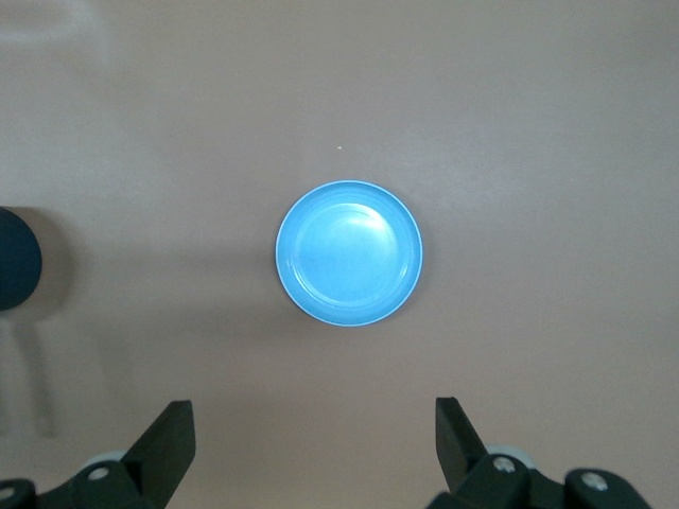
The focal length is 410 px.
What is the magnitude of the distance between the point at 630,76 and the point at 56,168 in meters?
0.790

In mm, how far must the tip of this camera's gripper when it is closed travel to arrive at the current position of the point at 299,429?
481

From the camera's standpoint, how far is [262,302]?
0.587 meters

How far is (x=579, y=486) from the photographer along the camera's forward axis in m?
0.094

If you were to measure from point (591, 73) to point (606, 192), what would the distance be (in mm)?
153

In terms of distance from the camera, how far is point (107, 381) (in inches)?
24.27

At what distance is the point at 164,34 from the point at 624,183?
0.647 meters

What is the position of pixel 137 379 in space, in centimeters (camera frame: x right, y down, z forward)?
(-30.8, 18.5, 61.3)

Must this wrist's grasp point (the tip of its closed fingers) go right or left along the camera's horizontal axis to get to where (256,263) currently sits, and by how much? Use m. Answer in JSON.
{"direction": "left", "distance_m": 0.111}

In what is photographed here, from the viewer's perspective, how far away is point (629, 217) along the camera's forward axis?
0.536 meters

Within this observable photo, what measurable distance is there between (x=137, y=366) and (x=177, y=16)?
0.502 meters

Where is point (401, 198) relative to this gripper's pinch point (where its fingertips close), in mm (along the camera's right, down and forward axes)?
(91, -137, 393)

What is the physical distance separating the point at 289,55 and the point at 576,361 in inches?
22.49

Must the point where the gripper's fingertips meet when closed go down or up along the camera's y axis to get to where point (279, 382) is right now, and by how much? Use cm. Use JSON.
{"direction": "down", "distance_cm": 12.4}

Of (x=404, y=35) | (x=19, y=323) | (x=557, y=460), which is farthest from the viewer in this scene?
(x=19, y=323)

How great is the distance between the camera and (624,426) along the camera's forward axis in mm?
565

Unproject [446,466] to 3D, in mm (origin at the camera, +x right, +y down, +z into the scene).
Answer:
(35, 70, 136)

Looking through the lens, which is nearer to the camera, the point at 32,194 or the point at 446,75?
the point at 446,75

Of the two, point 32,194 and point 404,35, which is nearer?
point 404,35

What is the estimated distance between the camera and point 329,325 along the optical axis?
1.910 ft

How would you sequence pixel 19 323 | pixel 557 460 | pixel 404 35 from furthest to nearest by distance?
pixel 19 323 > pixel 557 460 > pixel 404 35

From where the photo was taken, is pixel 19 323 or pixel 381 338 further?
pixel 19 323

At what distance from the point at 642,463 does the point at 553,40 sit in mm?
587

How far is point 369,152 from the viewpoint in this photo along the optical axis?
55.3cm

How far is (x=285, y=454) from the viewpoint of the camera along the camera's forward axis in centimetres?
60.6

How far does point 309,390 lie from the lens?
594 mm

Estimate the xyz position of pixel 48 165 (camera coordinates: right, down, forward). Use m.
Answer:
(-0.426, -0.131, 0.589)
